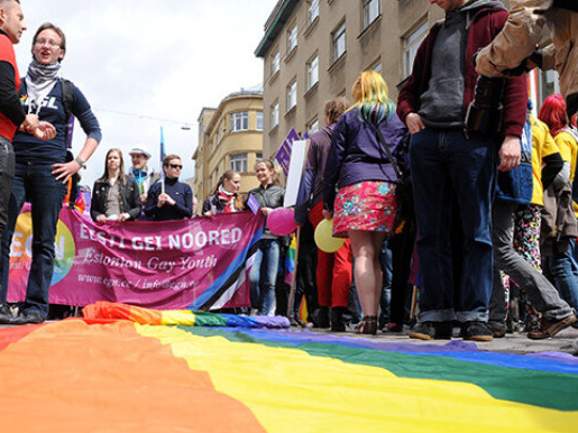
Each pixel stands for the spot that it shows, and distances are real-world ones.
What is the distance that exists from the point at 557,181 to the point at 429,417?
4599 millimetres

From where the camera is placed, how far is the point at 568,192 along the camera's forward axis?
5521 mm

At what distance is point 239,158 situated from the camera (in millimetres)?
51459

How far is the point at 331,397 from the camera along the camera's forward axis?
152 cm

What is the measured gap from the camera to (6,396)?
4.39 ft

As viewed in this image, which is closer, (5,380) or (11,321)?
(5,380)

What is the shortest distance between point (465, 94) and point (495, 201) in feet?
2.97

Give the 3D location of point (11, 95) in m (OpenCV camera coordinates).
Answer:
(-1.83, -0.80, 4.21)

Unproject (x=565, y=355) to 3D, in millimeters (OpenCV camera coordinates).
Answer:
(1128, 566, 2708)

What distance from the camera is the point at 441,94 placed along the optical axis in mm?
3823

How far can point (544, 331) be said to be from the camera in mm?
3857

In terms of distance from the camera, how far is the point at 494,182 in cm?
388

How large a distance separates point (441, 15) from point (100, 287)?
12127mm

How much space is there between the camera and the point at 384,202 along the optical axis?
4.48 m

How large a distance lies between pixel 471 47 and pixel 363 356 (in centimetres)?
216

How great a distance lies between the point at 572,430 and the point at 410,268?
4248mm

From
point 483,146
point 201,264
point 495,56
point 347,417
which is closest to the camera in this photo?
point 347,417

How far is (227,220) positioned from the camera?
778 centimetres

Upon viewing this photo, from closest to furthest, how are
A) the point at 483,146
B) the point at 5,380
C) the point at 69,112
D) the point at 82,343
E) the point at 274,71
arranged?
the point at 5,380 → the point at 82,343 → the point at 483,146 → the point at 69,112 → the point at 274,71

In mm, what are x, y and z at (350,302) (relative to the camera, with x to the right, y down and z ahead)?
(593, 827, 6303)

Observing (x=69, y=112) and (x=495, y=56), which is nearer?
(x=495, y=56)

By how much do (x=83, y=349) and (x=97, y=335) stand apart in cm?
61

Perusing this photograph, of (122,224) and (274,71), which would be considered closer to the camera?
(122,224)
